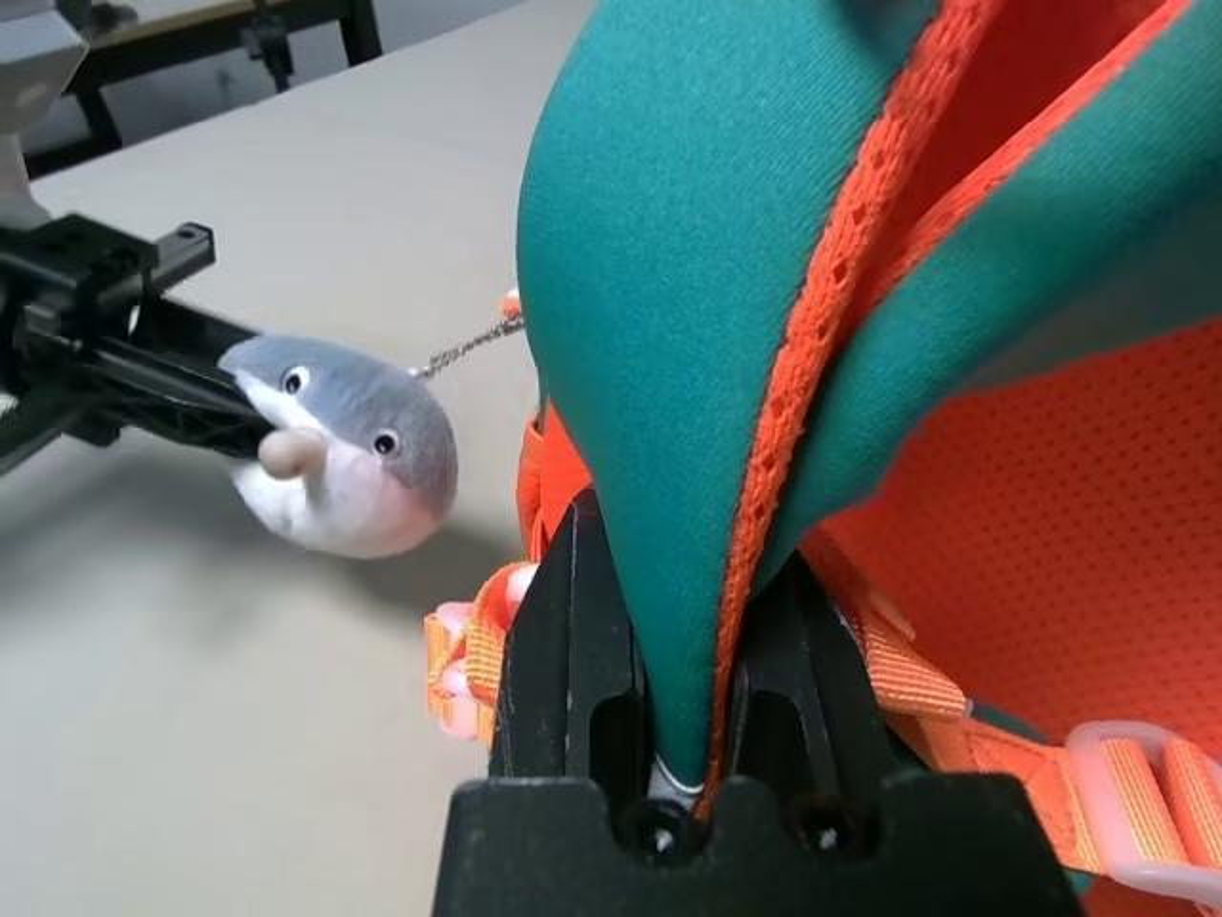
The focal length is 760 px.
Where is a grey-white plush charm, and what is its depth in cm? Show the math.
Position in the image: (354, 476)
Endpoints: (329, 345), (357, 557)
Span in the image = sqrt((357 - 329)^2 + (557 - 345)^2) = 214 px
True span ≈ 6.6 cm
Depth = focal length * true span / span in the image = 760 * 6.6 / 214 = 23.4 cm
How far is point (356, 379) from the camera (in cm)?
22.6
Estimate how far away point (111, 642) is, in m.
0.288
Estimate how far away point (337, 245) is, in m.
0.543
